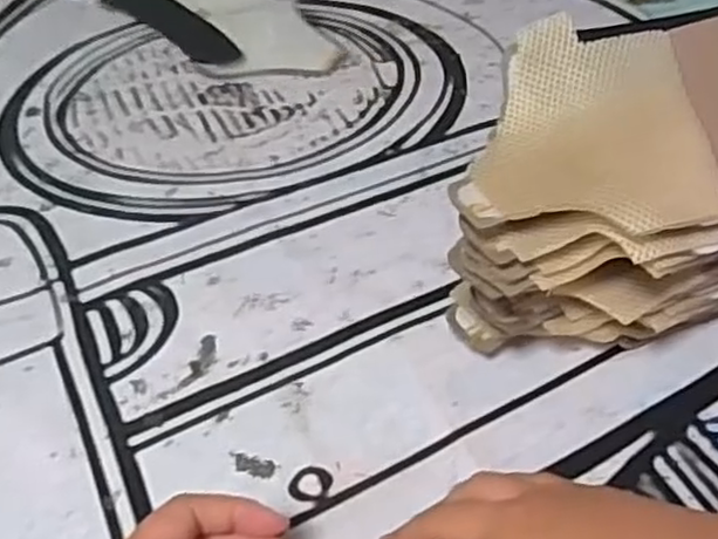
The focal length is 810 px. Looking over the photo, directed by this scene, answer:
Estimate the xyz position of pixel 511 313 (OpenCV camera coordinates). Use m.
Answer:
(0.085, 0.024, 0.439)

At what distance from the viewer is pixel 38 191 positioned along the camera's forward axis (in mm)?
653

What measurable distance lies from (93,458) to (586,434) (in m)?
0.26

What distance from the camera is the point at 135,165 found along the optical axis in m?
0.67

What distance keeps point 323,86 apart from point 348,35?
97mm

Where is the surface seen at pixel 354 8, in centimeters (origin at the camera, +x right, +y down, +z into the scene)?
(-0.1, -27.4, 85.4)

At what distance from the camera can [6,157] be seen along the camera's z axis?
70.4 cm

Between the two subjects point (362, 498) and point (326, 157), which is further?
point (326, 157)

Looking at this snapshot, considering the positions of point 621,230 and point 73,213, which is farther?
point 73,213

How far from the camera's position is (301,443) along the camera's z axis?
0.44 m

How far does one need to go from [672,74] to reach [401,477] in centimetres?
26.2

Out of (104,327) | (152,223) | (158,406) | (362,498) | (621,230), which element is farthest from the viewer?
(152,223)

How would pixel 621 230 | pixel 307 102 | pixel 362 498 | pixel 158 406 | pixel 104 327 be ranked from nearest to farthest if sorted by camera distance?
1. pixel 621 230
2. pixel 362 498
3. pixel 158 406
4. pixel 104 327
5. pixel 307 102

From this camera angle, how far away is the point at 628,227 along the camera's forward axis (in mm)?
370

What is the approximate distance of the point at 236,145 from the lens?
2.202ft

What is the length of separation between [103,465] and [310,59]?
455mm

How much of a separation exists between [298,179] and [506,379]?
0.25m

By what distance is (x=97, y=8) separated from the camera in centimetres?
91.5

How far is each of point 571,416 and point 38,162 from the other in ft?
1.57

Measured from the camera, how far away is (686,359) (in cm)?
44.5

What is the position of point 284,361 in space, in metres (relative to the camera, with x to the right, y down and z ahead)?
(-0.041, 0.054, 0.488)

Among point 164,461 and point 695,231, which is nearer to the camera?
point 695,231

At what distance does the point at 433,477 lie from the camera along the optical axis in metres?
0.41
